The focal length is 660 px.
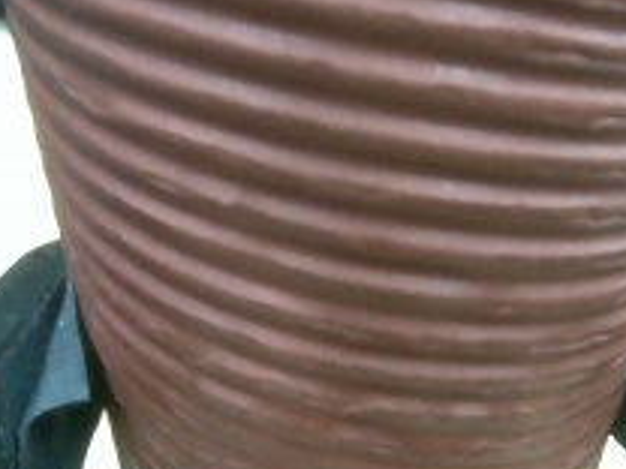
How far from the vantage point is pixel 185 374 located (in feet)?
0.204

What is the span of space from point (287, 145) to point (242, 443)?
0.104ft

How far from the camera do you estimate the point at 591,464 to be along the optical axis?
0.077m

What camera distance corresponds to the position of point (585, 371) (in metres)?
0.064

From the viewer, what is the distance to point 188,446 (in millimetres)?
67

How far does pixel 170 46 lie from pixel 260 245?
17mm

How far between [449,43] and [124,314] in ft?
0.129

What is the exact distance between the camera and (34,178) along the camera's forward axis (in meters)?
0.234

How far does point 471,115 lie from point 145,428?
0.048 meters

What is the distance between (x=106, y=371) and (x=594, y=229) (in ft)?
0.171

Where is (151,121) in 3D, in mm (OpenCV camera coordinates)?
(-12, -9, 50)

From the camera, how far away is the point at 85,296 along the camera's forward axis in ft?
0.226

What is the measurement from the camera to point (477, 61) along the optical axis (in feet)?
0.147

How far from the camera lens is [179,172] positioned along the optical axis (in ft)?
0.167

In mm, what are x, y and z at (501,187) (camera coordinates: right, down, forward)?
(14, -3, 49)

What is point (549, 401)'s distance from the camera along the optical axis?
0.064 meters

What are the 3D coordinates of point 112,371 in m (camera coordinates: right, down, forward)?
(-0.022, 0.015, 0.071)
